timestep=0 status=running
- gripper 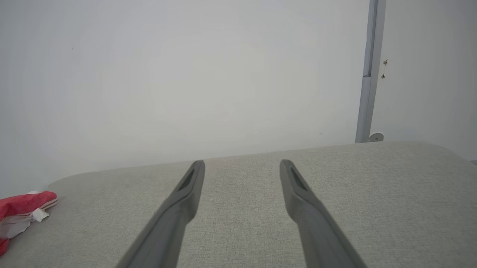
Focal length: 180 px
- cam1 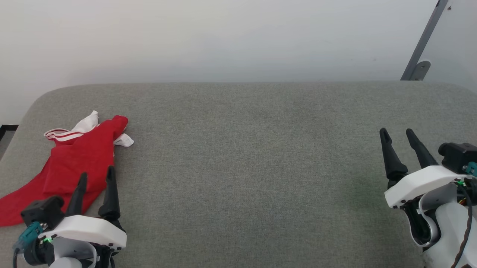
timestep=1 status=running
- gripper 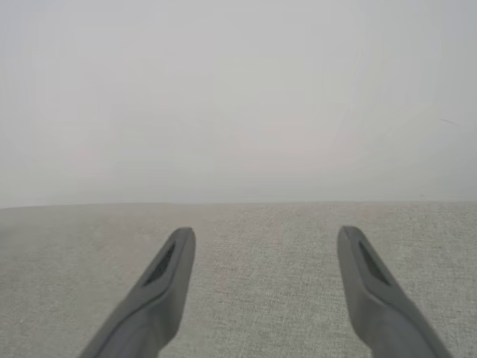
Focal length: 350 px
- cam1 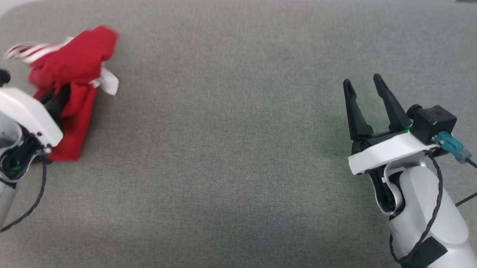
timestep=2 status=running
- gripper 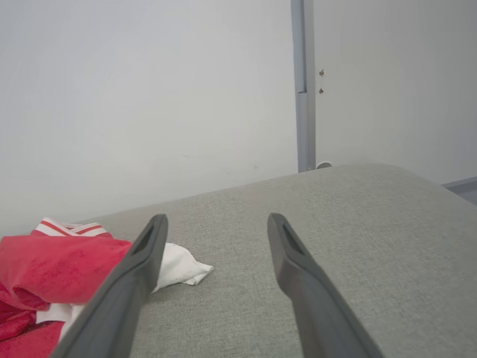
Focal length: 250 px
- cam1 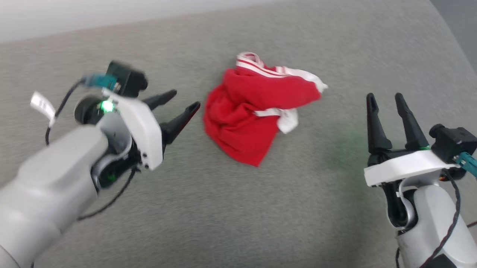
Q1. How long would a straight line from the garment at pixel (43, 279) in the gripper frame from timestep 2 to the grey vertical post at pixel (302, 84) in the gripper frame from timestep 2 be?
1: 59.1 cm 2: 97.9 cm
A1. 1

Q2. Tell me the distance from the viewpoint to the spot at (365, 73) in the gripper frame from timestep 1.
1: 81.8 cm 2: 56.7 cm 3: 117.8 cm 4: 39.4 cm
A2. 4

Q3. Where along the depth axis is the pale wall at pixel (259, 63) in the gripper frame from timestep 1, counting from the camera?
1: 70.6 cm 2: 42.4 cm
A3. 2

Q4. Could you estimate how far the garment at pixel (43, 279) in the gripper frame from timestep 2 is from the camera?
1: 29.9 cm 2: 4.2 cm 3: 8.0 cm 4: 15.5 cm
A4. 4

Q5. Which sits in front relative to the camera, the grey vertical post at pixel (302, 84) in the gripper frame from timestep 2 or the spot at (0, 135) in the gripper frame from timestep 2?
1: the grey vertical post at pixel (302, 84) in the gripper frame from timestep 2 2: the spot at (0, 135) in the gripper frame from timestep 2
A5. 2

